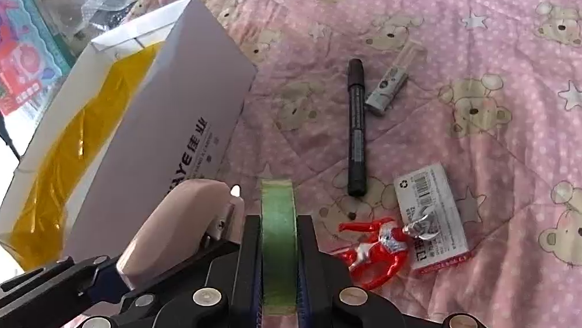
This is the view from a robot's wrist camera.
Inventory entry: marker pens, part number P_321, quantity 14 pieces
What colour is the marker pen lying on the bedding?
The marker pen is black.
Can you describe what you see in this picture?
A gripper is over pink bedding printed with bears and stars, with a marker, a small red and silver figure, a white barcoded item and an open white box around it.
What's the actual width across the green tape roll @ (278, 242)? Answer in a sentence.
My estimate is 0.011 m.
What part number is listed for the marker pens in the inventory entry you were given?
P_321
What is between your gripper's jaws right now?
A green roll, like tape
